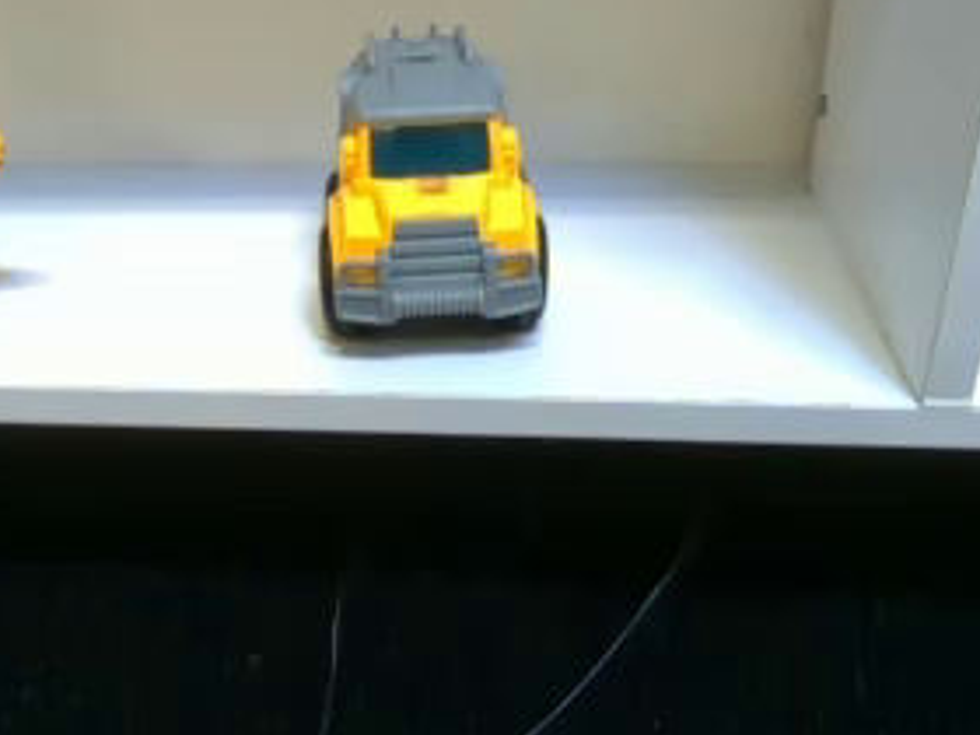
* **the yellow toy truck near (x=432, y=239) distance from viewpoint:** 29.6cm
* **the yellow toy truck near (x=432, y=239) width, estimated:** 5.5cm
